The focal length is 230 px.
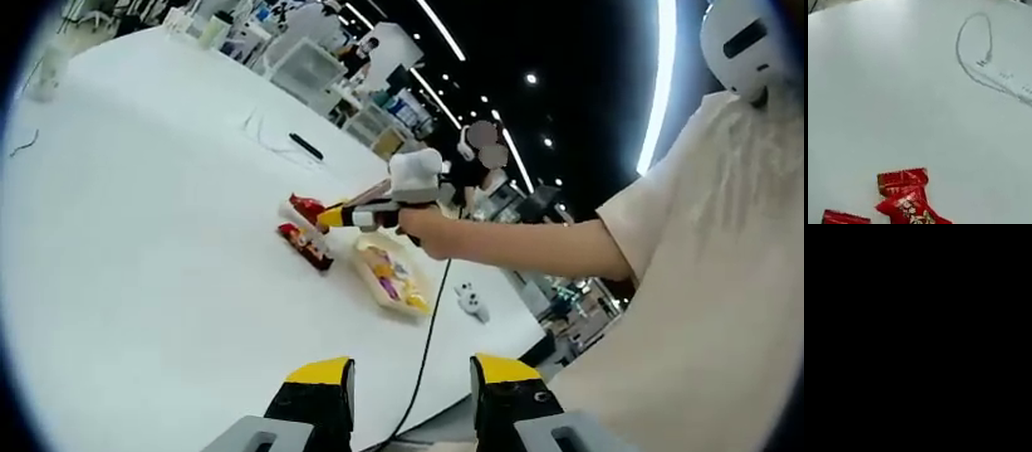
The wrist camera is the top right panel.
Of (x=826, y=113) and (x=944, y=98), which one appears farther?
(x=944, y=98)

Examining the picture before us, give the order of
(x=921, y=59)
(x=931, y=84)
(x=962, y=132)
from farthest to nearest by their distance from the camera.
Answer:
(x=921, y=59) > (x=931, y=84) > (x=962, y=132)

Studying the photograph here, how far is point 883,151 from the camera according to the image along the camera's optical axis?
21.1 cm

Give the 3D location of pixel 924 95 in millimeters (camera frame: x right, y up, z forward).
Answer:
(6, 20, 276)

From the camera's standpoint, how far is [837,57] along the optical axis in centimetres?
34.6

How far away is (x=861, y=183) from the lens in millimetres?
184

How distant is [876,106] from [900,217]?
0.523ft

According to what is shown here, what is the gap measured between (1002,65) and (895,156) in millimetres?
235

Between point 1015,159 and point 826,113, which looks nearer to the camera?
point 1015,159

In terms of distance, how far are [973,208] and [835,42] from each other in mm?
358

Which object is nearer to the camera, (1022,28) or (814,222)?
(814,222)

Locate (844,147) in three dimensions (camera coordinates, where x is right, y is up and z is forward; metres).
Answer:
(-0.073, -0.033, 0.212)

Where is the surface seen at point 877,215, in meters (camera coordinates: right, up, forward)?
(-0.033, -0.080, 0.163)

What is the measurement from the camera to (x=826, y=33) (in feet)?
1.406

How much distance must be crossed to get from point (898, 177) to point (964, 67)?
8.59 inches

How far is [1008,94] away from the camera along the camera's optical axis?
288mm

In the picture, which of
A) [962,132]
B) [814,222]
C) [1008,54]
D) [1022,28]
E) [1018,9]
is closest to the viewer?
[814,222]

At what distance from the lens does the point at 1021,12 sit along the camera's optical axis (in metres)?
0.625

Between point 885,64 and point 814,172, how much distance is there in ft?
0.628

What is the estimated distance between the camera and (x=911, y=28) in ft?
1.438

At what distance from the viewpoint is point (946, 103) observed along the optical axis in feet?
0.871

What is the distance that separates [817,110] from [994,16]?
1.631ft

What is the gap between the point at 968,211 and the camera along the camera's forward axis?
0.551 feet
